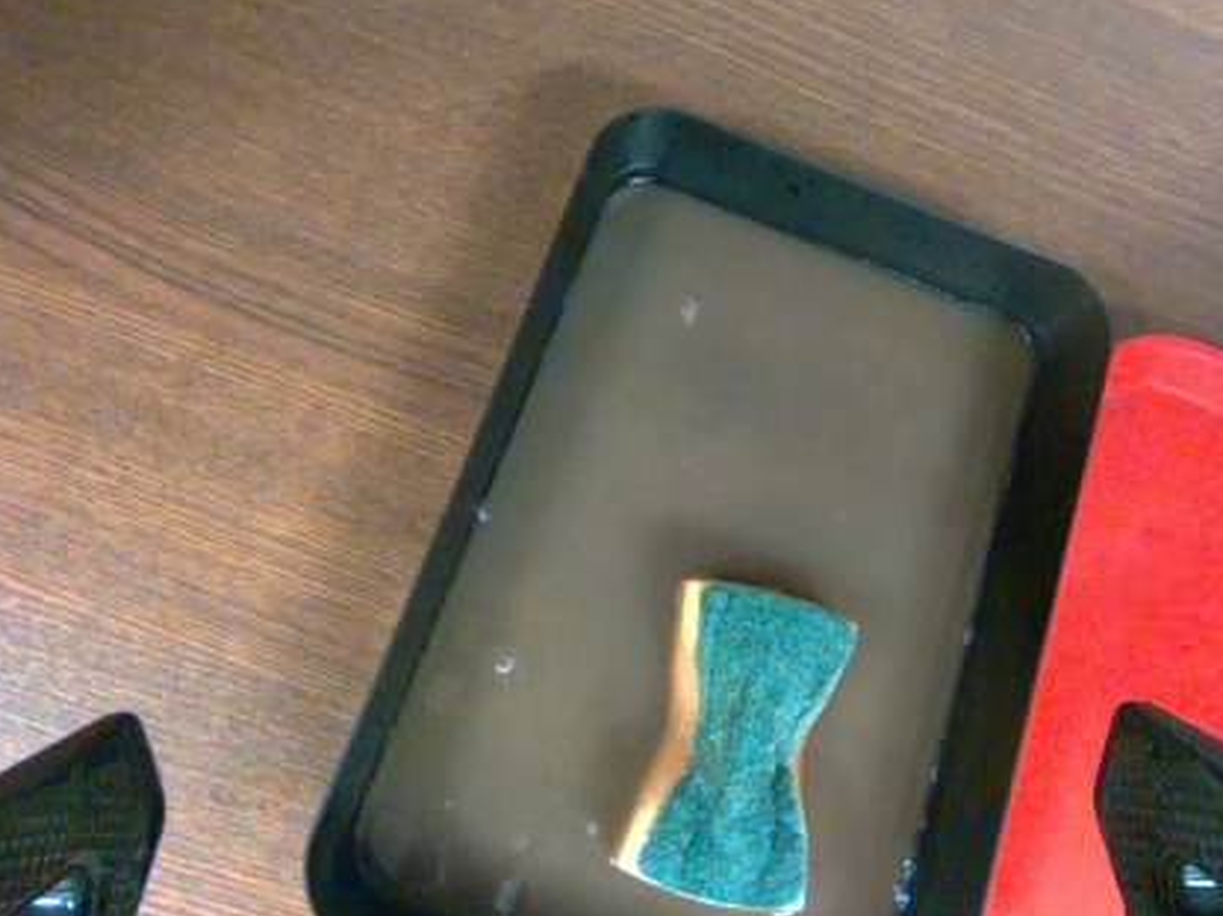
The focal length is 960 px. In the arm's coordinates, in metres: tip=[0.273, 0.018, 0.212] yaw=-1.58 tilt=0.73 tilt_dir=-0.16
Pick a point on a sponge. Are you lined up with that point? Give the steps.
Sponge: at (744, 746)
Spot straight below the gripper: (546, 706)
Gap right in the image ~ 0.059 m
Gap up in the image ~ -0.010 m
Image right, in the arm's axes = (cos(yaw), sin(yaw)) = (cos(-1.58), sin(-1.58)) = (-0.009, -1.000)
Image up, in the arm's axes = (-sin(yaw), cos(yaw)) = (1.000, -0.009)
Move = gap right * image right + gap up * image up = 0.059 * (-0.009, -1.000) + (-0.010) * (1.000, -0.009) = (-0.011, -0.059) m
New position = tip + move = (0.273, 0.018) + (-0.011, -0.059) = (0.262, -0.041) m
Length of the move = sqrt((-0.011)**2 + (-0.059)**2) = 0.060 m
Lined up (within 0.02 m)? 0.060 >= 0.02, so no
